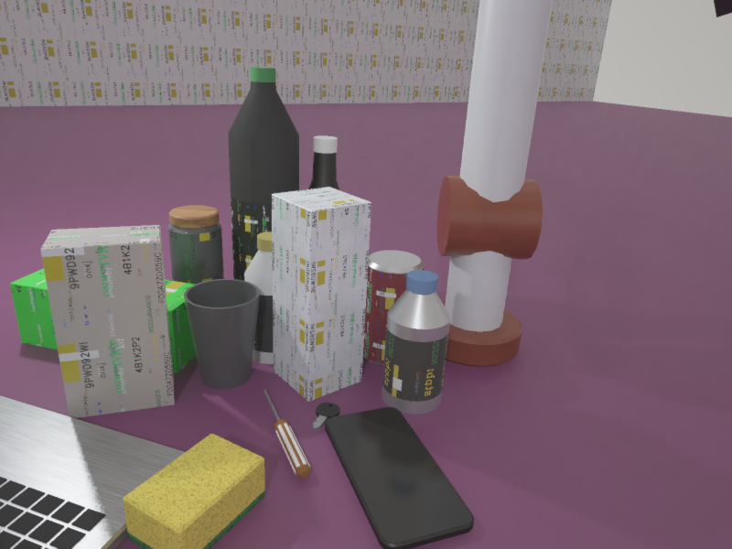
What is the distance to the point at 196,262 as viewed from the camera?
71.1 cm

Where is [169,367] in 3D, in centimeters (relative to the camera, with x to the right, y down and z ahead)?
(-18.9, 9.0, 54.7)

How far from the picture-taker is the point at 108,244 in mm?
488

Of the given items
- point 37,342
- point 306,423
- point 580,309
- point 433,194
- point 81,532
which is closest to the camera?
point 81,532

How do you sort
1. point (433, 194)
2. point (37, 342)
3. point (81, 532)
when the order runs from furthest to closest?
point (433, 194) > point (37, 342) > point (81, 532)

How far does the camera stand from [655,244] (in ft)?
3.757

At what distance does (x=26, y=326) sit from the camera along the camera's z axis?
64.8 centimetres

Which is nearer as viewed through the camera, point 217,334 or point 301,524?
point 301,524

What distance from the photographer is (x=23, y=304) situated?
0.638 m

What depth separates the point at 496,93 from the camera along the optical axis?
22.51 inches

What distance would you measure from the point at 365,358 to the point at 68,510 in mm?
335

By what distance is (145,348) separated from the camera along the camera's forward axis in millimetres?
532

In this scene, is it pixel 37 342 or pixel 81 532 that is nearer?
pixel 81 532

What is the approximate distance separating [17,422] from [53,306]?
11.3 cm

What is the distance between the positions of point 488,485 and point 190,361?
35.1 cm

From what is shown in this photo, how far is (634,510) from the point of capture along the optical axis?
46.3cm

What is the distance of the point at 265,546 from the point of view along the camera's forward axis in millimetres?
411

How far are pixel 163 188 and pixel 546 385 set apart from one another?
105.9 centimetres

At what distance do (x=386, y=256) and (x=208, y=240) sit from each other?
23.3 centimetres

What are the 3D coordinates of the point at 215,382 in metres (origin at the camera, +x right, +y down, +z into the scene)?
(-0.156, 0.112, 0.589)

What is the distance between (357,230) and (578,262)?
61.8cm

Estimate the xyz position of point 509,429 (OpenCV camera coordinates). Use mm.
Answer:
(140, 152, 554)

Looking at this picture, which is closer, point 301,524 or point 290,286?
point 301,524
